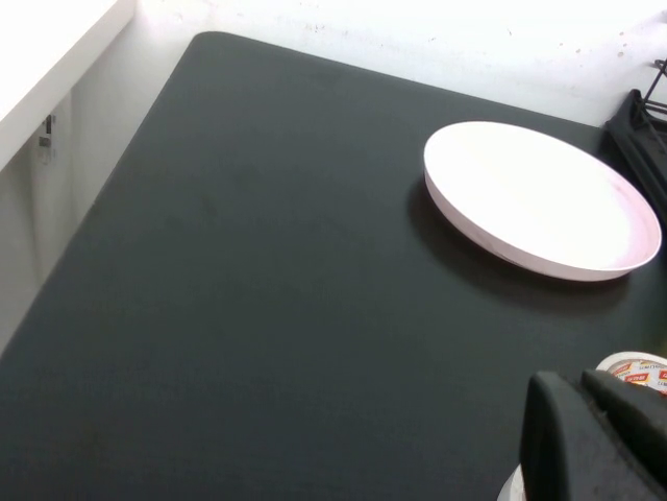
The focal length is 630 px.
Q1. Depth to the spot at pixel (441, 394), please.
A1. 0.345 meters

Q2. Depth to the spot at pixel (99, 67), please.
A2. 0.688 meters

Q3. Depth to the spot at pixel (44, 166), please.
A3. 0.662 meters

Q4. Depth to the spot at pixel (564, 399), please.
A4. 0.098 meters

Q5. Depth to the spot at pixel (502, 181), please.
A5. 0.548 meters

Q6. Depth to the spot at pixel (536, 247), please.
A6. 0.480 meters

